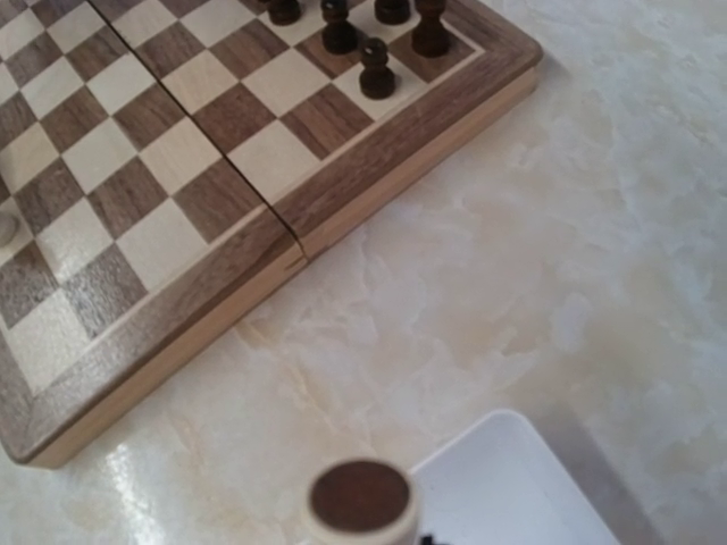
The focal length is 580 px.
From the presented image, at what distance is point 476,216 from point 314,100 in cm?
8.7

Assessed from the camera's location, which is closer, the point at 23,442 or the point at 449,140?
the point at 23,442

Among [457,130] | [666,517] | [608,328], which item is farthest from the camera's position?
[457,130]

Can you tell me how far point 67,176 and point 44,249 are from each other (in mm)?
36

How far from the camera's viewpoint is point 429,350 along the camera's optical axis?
22.7 cm

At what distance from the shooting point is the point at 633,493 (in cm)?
19.8

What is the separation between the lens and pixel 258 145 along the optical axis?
0.241 m

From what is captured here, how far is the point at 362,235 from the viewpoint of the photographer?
24.9 centimetres

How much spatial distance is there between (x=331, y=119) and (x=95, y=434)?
16.5 cm

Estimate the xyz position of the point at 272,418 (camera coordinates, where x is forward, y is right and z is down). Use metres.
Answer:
(0.223, -0.034, 0.057)

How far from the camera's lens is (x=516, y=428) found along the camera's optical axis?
20.9cm

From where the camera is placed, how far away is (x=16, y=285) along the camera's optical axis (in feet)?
0.750

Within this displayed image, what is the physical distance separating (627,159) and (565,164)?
0.100ft

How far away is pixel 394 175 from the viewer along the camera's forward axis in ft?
0.778

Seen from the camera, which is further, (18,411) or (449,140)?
(449,140)

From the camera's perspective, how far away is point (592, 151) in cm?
25.4

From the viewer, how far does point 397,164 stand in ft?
0.763

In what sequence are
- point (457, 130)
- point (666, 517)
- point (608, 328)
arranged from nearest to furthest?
1. point (666, 517)
2. point (608, 328)
3. point (457, 130)

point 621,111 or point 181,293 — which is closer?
point 181,293

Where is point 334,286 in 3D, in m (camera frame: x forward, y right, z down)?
(0.241, -0.010, 0.006)

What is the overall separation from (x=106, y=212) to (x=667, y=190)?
24.9 centimetres

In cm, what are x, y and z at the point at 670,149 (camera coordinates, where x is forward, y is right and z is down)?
(25.1, 14.8, -5.8)

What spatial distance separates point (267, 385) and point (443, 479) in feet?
0.255
